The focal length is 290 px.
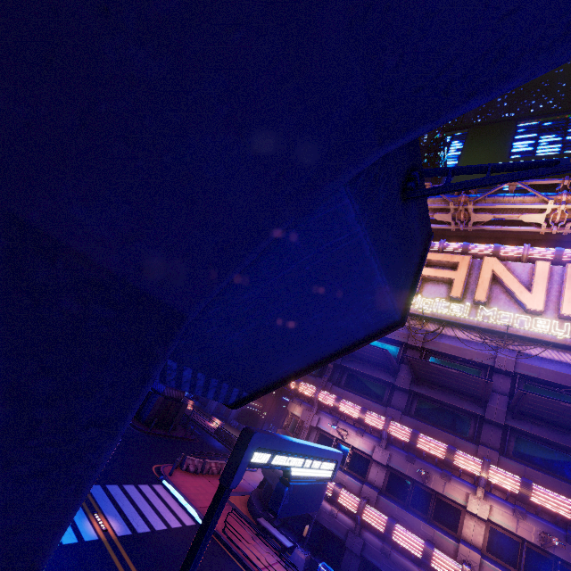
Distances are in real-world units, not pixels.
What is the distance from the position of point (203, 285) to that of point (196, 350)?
3.36 meters

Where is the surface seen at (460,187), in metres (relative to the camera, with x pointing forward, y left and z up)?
(4.85, -2.98, 1.66)

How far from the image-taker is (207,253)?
87.1 inches

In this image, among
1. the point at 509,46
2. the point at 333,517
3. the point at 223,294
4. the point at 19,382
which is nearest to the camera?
the point at 19,382

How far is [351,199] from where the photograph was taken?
378cm

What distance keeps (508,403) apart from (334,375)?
10.5 meters

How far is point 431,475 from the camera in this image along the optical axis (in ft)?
52.3

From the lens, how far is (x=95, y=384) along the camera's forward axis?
1944 millimetres

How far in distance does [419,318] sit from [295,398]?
37.7ft

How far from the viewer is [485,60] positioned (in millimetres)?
1921

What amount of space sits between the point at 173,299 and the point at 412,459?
19351 millimetres

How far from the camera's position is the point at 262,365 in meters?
6.40

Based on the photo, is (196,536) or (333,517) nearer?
(196,536)

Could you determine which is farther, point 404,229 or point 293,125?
point 404,229

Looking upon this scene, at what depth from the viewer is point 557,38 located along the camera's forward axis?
1865 mm

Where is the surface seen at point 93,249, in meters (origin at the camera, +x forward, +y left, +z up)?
(1.78, 1.20, 0.23)

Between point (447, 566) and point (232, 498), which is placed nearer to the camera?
point (447, 566)

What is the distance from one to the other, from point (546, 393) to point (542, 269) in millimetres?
7096

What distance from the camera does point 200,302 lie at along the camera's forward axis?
7.93ft

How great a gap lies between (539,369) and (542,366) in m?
0.26

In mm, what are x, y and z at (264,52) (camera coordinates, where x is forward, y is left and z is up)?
(1647, 121, 1346)

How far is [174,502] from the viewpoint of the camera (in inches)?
668

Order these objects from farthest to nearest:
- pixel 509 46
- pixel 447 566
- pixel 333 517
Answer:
pixel 333 517 > pixel 447 566 > pixel 509 46
